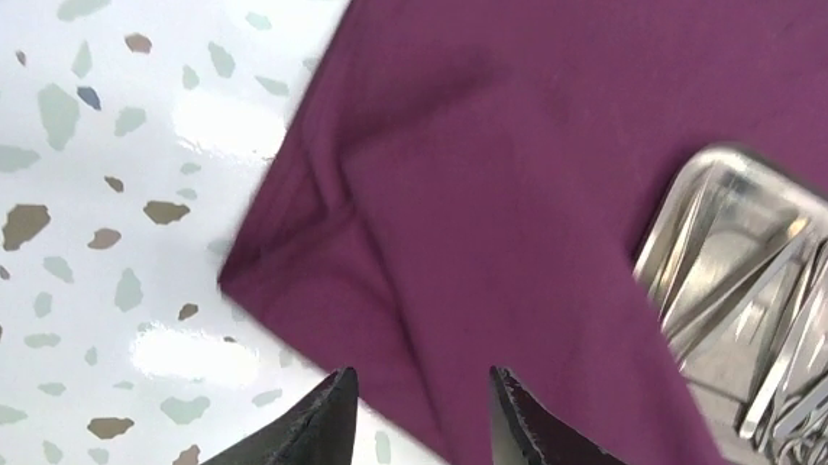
What's the distance from the claw tips to the tray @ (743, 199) (centimeters)? Just the number.

24.9

What distance along the pointing axis separates the jaws from the cloth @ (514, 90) (centimeters)? Just the number.

17.6

teleop check: sideways distance from claw to the cloth (centimeters)?

right: 3.9

